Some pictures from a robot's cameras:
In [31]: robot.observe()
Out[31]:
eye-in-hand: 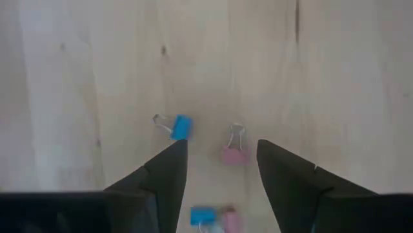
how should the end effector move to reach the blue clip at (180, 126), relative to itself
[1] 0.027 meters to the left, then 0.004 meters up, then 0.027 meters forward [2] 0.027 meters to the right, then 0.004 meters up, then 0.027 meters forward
1

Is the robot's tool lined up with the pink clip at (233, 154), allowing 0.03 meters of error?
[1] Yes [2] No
1

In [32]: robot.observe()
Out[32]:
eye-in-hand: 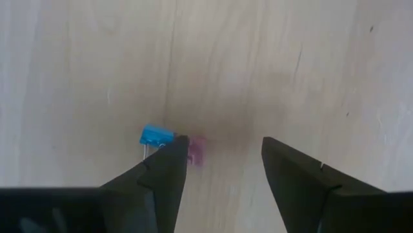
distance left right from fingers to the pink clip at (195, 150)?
0.016 meters to the left

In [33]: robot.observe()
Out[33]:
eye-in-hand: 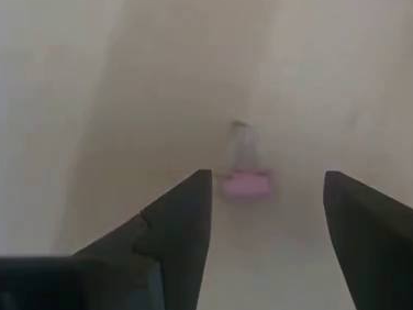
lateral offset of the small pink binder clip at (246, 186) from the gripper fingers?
0.007 meters to the left

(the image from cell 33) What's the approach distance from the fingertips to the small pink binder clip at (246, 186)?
0.008 meters

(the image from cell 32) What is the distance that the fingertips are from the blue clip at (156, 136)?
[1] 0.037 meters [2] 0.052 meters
1

